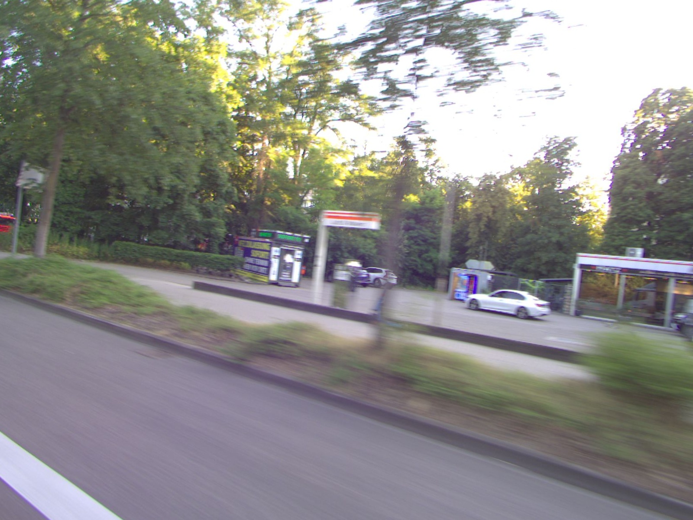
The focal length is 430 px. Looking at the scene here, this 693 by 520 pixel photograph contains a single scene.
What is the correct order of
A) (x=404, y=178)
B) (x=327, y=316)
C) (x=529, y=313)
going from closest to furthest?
(x=404, y=178)
(x=327, y=316)
(x=529, y=313)

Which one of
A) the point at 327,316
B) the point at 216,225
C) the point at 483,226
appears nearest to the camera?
the point at 327,316

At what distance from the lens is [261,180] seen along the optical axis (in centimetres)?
3899

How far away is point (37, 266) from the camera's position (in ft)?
35.1

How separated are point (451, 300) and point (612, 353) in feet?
87.1

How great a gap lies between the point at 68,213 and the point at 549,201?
41.4 meters

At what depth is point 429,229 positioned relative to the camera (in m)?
46.9

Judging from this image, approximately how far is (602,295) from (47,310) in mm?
29699

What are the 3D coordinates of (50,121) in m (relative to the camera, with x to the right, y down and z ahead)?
(-8.43, -3.80, 12.34)

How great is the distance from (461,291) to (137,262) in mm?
21871

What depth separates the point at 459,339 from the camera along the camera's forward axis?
10.1m

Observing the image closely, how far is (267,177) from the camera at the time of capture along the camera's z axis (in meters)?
39.6

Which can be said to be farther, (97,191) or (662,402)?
(97,191)

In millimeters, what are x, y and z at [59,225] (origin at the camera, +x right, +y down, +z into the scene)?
(-16957, -1928, 25364)

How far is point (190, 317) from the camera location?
804 cm

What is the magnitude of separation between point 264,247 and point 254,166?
13704mm

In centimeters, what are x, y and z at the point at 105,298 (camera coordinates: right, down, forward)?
(-516, 79, 914)

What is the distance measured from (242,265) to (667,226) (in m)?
36.7

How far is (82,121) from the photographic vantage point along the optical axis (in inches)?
504

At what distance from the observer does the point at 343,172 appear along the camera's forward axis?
27.8 ft

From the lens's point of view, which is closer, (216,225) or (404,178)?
(404,178)

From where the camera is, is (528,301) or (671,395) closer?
(671,395)

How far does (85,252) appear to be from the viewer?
2540 centimetres
